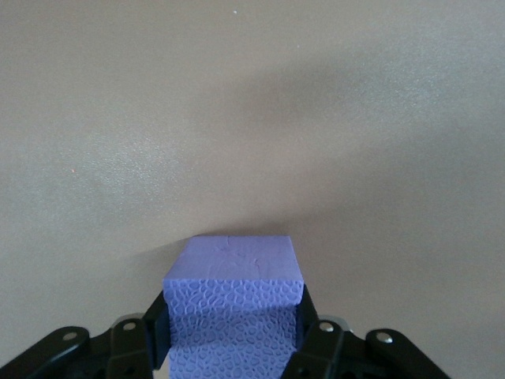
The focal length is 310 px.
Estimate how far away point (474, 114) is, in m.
0.174
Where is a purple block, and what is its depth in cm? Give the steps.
Location: (233, 288)
Opposite edges: (169, 307), (295, 307)
Span in the image = 295 - 169 = 126 px
Physical span ≈ 5.5 cm
Distance from the camera = focal length × physical span / span in the image = 310 × 5.5 / 126 = 13.5 cm
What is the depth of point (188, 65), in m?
0.169
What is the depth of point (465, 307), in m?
0.196
